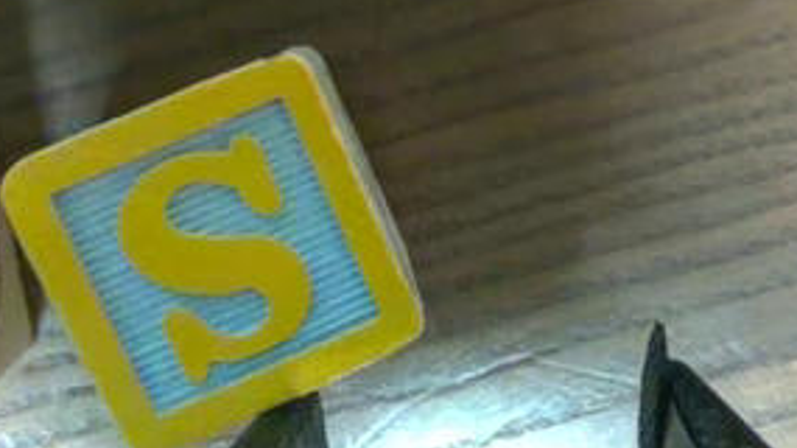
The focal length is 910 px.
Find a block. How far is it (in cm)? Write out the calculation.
Position in the image: (199, 214)
Edges: (65, 318), (373, 185)
Size in the image = sqrt((373 - 65)^2 + (318 - 185)^2) = 335 px
Actual size: about 3.0 cm
Distance = focal length * actual size / size in the image = 910 * 3.0 / 335 = 8.1 cm
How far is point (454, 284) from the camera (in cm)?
11.6
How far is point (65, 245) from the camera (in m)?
0.08
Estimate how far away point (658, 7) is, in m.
0.12
